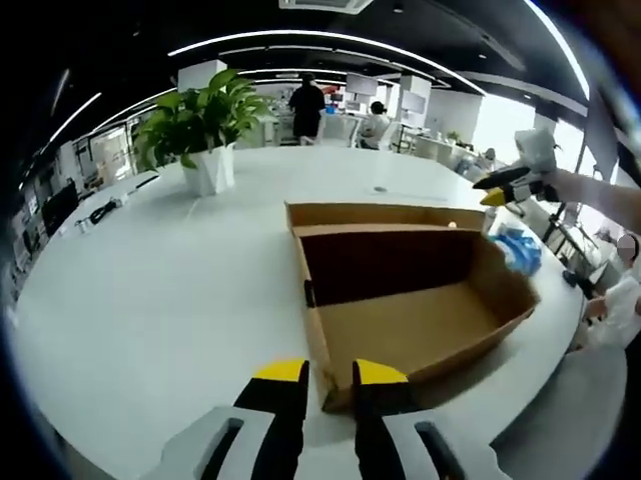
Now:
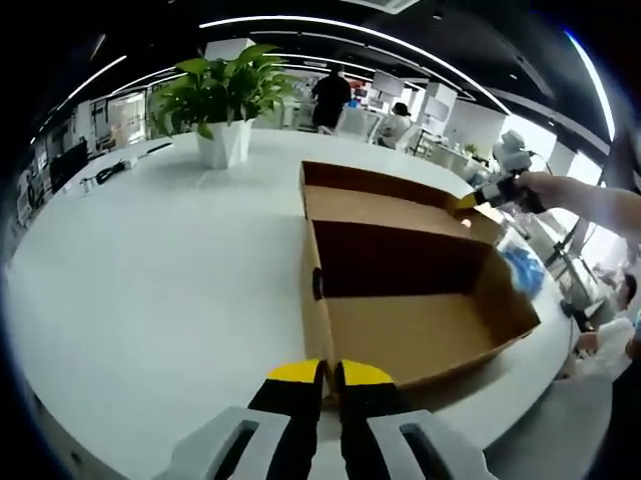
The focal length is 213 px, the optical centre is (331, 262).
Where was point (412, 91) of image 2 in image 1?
[386, 88]
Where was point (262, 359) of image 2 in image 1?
hidden
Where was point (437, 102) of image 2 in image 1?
[412, 95]
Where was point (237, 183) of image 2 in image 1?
[228, 206]
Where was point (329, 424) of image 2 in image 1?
[341, 424]
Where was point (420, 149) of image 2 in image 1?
[403, 144]
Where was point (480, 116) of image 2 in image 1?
[457, 101]
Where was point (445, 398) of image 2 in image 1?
[453, 387]
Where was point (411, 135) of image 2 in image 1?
[392, 132]
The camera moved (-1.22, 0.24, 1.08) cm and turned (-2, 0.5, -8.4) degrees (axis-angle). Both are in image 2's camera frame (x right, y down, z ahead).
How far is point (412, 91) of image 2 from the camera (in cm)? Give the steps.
Match in image 1: (386, 88)
Lens distortion: too large to triangulate
Depth ~ 420.7 cm
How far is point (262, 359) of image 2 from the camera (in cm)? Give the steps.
Match in image 1: hidden, so can't triangulate
Depth ~ 18.4 cm
